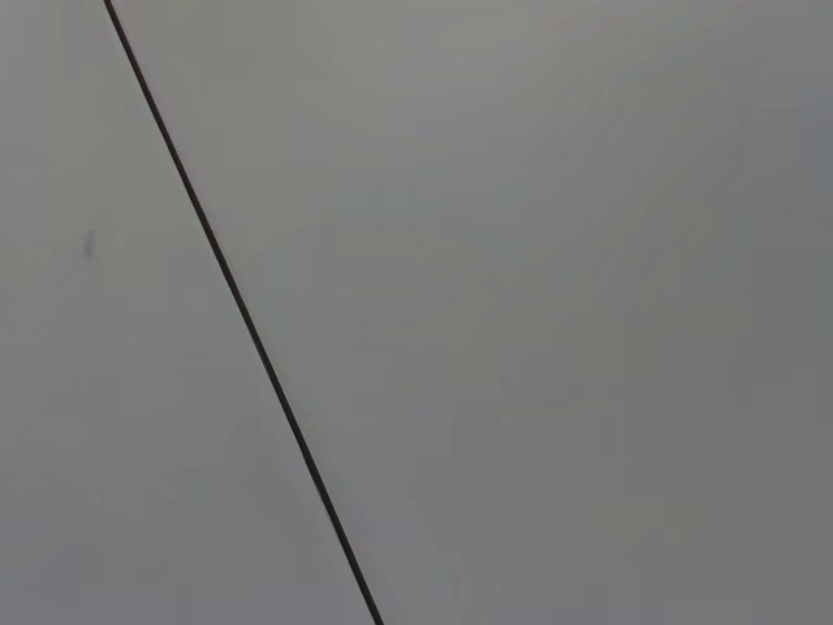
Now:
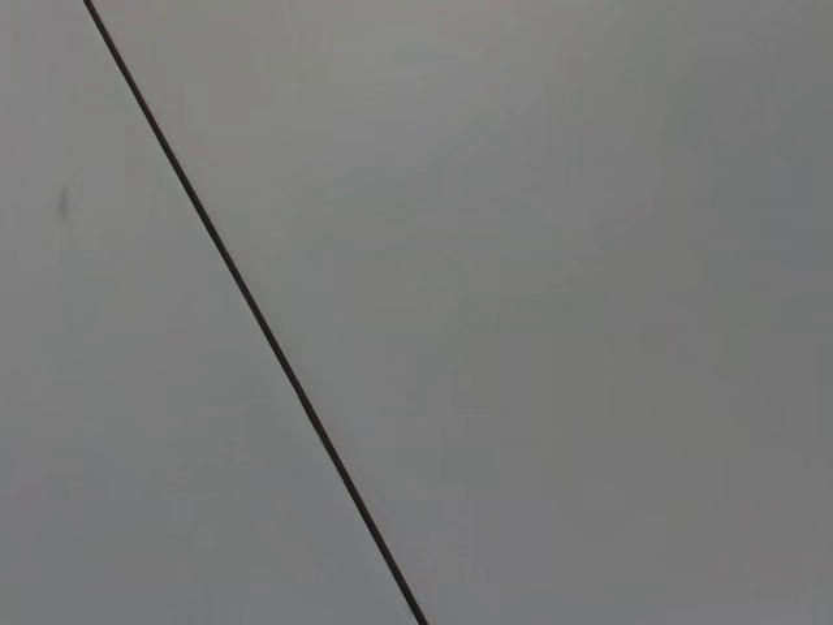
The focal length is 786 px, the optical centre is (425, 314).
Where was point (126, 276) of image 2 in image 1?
[143, 317]
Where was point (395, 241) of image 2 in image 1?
[404, 300]
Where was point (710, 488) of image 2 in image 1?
[696, 569]
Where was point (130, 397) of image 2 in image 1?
[137, 436]
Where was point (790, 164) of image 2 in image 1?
[795, 252]
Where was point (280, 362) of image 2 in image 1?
[284, 412]
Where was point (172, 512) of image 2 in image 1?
[168, 553]
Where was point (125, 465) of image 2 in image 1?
[127, 503]
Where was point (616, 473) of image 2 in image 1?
[605, 547]
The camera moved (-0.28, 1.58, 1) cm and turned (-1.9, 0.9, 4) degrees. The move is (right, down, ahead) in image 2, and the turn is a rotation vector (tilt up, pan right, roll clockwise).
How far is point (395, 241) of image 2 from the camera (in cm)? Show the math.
Match in image 1: (404, 300)
Lens distortion: small
Corrected for the turn = (404, 300) rotated by (1.9, -0.9, -4) degrees = (390, 276)
Disparity in y = 276 − 241 = 35 px
Pixels from centre = 276 − 314 = -38 px
Depth = (focal length × move down − pixels from centre × move ahead) ÷ disparity = (786 × 1.58 − (-38) × 1) ÷ 35 = (1241.88 − (-38)) ÷ 35 = 1279.88 ÷ 35 = 36.6 cm
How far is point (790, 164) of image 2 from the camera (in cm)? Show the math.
Match in image 1: (795, 252)
Lens distortion: small
Corrected for the turn = (795, 252) rotated by (1.9, -0.9, -4) degrees = (775, 201)
Disparity in y = 201 − 164 = 37 px
Pixels from centre = 201 − 314 = -113 px
Depth = (focal length × move down − pixels from centre × move ahead) ÷ disparity = (786 × 1.58 − (-113) × 1) ÷ 37 = (1241.88 − (-113)) ÷ 37 = 1354.88 ÷ 37 = 36.6 cm
